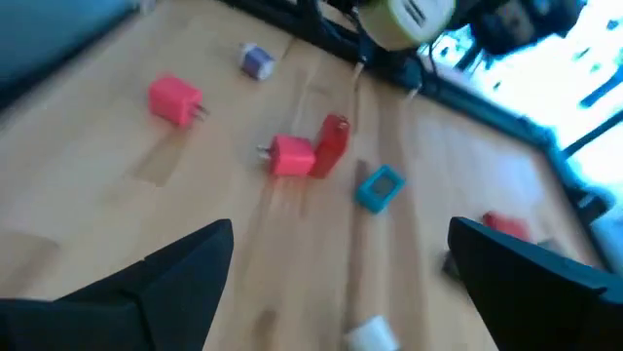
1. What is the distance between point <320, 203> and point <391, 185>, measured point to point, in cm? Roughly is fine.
Approx. 10 cm.
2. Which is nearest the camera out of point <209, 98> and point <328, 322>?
Point <328, 322>.
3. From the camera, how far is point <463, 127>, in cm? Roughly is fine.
Approx. 57 cm.
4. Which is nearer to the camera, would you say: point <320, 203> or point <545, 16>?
Point <545, 16>.
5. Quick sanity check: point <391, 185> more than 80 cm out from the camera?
No.
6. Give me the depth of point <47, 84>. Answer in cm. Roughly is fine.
Approx. 29 cm.
